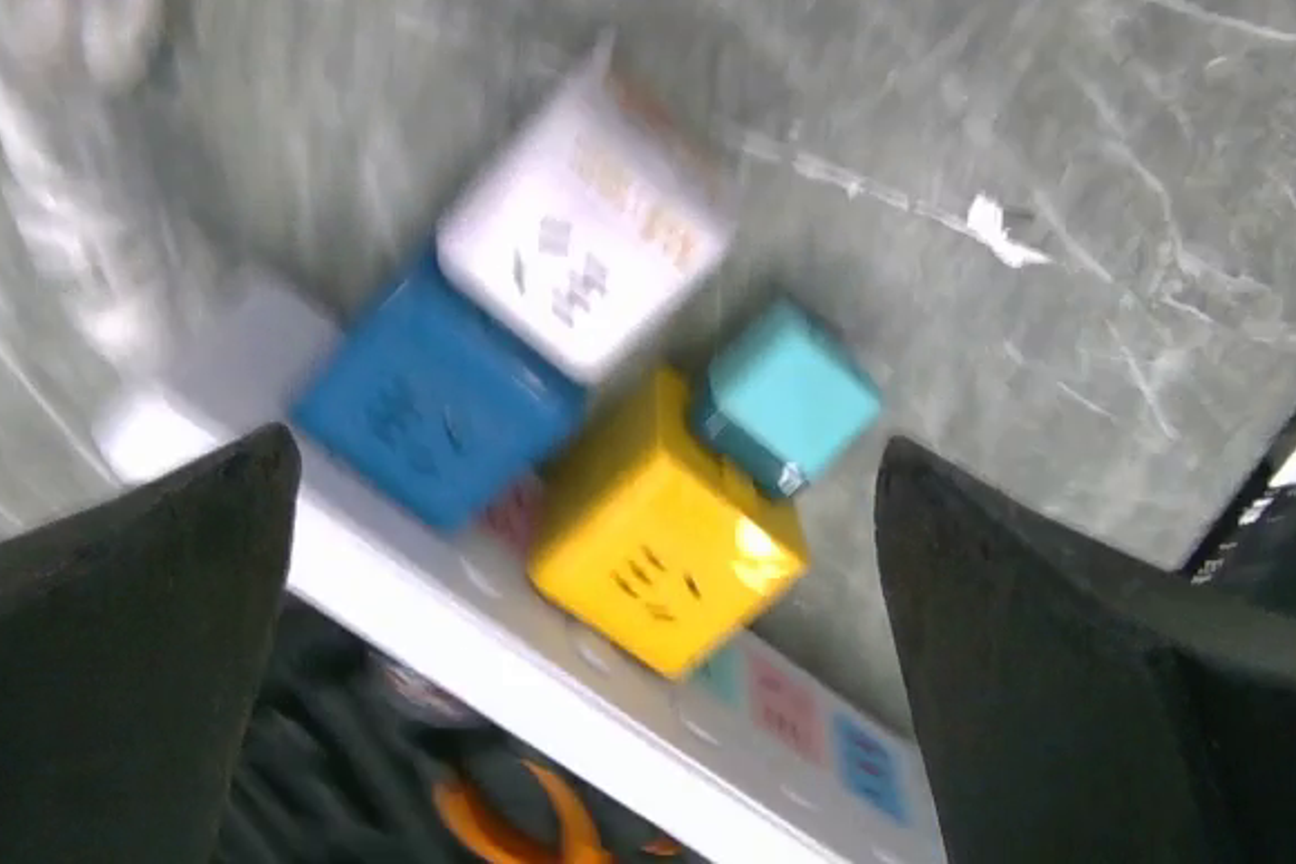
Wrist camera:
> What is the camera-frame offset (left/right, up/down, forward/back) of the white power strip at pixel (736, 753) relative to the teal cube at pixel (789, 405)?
left: 1.3cm, then down: 10.9cm, then forward: 2.0cm
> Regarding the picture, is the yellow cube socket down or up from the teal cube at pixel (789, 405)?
down
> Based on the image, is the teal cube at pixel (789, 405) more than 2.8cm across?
yes
